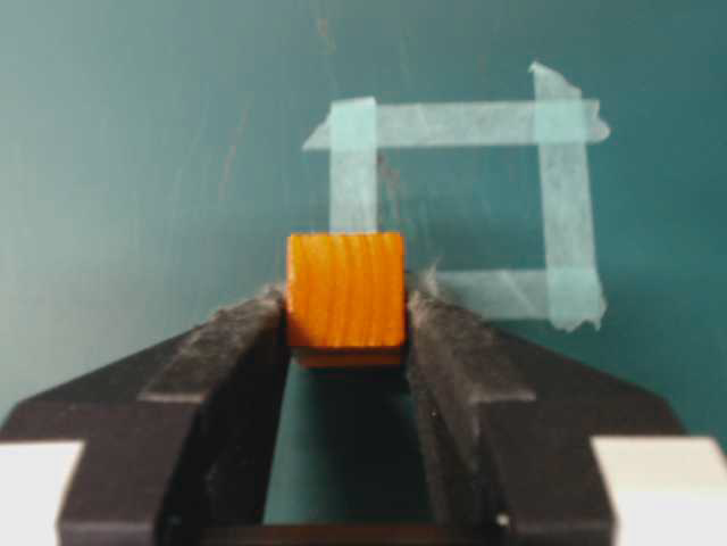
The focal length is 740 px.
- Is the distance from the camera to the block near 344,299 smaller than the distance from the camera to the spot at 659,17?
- yep
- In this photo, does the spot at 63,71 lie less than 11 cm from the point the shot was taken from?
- nope
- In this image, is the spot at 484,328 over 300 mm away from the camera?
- nope
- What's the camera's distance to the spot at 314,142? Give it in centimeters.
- Depth: 19 cm.
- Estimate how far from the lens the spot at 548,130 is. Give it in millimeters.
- The depth is 192 mm.
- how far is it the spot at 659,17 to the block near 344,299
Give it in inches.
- Looks like 5 in.
